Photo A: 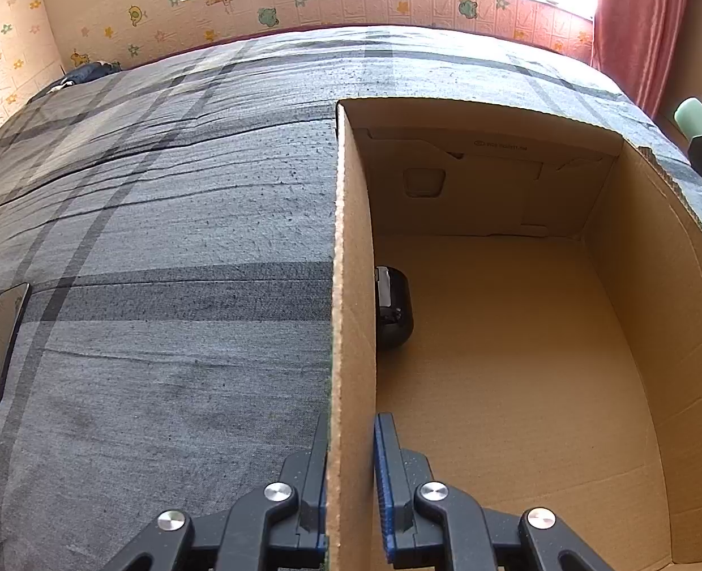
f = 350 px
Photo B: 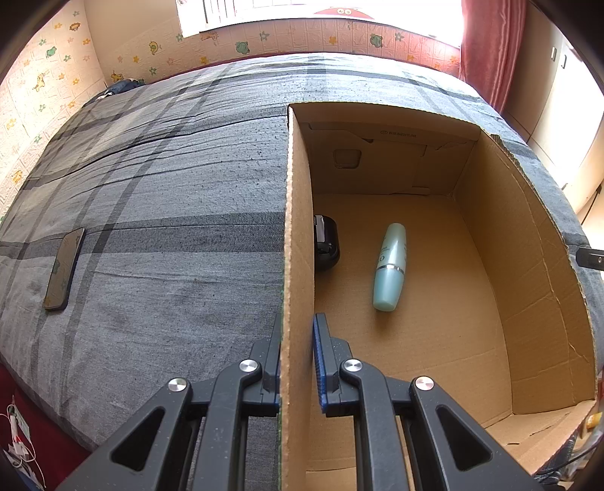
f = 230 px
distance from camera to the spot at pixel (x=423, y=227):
0.232 m
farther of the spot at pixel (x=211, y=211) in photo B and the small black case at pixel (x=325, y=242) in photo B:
The spot at pixel (x=211, y=211) in photo B
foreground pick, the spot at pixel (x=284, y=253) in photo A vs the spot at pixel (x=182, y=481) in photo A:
The spot at pixel (x=182, y=481) in photo A
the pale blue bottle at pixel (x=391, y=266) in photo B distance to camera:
0.184 m
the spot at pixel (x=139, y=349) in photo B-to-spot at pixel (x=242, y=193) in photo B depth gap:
0.099 m
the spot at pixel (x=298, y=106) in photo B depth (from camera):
0.177 m
